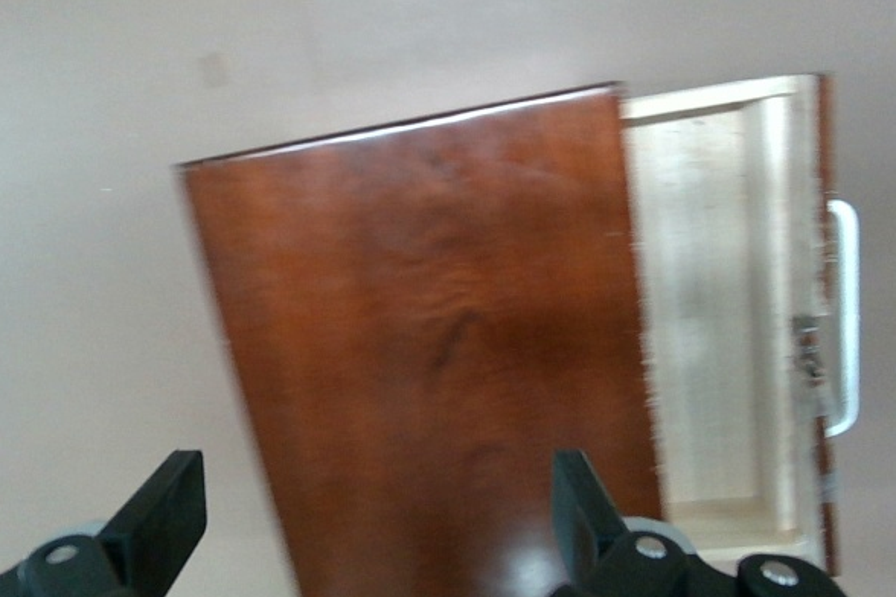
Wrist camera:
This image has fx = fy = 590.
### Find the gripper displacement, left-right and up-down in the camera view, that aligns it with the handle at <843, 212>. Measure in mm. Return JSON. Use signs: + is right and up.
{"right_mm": 275, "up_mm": 67}

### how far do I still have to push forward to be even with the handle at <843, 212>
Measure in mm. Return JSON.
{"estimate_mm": 206}

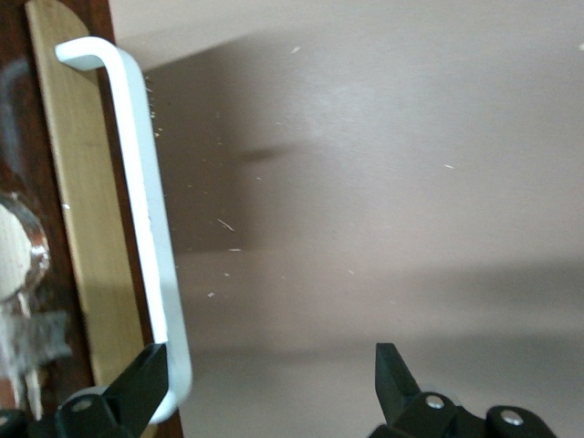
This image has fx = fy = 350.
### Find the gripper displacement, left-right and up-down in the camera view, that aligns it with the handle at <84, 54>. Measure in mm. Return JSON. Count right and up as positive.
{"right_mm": -86, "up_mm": 139}

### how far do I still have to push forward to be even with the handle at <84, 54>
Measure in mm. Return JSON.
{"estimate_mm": 8}

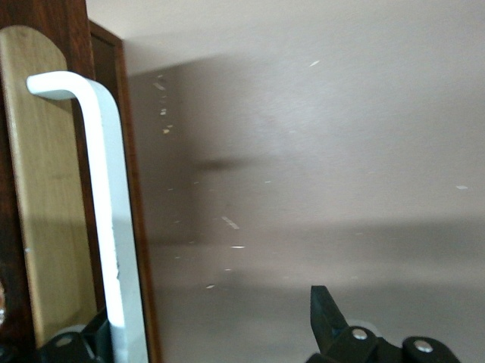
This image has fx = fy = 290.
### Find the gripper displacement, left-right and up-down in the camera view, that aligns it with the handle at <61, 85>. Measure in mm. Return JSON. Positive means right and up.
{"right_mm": -63, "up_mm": 106}

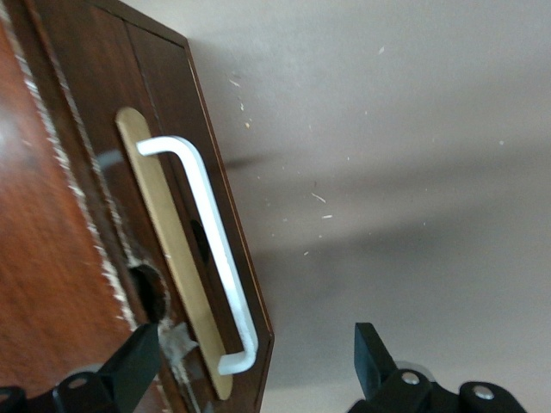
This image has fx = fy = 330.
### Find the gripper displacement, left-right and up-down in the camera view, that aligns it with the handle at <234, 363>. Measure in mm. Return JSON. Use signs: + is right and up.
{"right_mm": -19, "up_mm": -45}

